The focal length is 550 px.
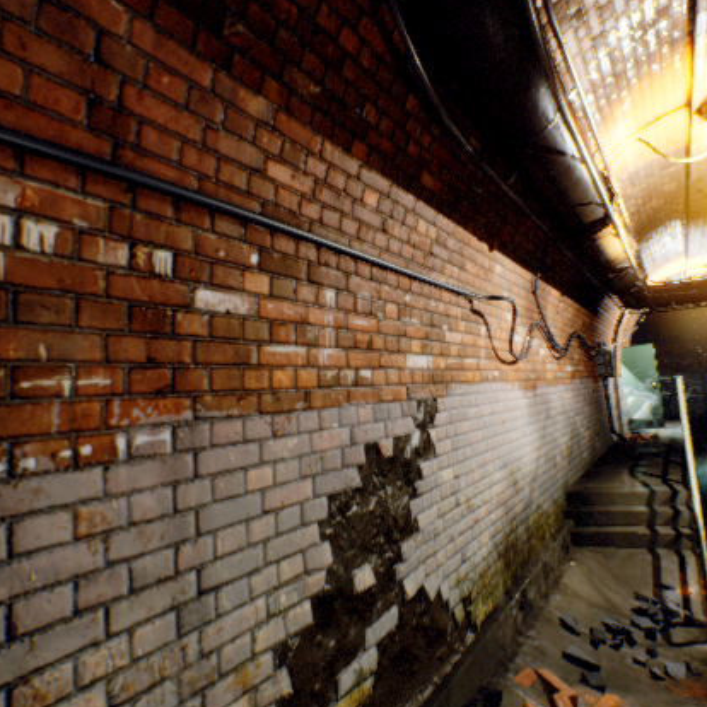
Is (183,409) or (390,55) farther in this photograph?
(390,55)

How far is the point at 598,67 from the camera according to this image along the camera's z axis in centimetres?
387

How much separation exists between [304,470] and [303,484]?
0.18 feet

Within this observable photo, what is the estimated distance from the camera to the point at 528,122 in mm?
2578

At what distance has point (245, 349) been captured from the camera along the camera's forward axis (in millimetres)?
2086

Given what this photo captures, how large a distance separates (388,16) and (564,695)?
3833 mm

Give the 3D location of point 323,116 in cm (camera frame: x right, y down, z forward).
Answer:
(-12, -103, 237)

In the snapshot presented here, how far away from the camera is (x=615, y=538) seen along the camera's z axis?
18.9ft

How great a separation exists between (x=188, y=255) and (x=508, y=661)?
3.39 metres

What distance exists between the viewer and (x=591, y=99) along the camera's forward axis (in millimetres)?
4207

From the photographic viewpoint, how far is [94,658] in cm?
153

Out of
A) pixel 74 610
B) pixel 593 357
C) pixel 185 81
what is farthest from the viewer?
pixel 593 357

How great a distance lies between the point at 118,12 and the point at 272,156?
2.34 ft

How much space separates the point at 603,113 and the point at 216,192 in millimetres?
3974

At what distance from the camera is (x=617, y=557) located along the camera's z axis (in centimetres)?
550

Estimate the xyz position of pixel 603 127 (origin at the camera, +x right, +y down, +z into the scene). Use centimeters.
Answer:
(229, -206, 470)

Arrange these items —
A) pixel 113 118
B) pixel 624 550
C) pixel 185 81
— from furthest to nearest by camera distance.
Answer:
pixel 624 550
pixel 185 81
pixel 113 118

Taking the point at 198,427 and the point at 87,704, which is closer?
the point at 87,704

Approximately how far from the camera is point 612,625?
4.37 meters

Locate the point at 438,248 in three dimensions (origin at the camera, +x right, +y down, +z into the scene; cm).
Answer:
(58, -70, 358)

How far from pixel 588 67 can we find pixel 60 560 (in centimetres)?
429

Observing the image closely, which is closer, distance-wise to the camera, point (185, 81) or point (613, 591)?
point (185, 81)

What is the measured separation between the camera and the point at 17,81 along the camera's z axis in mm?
1415
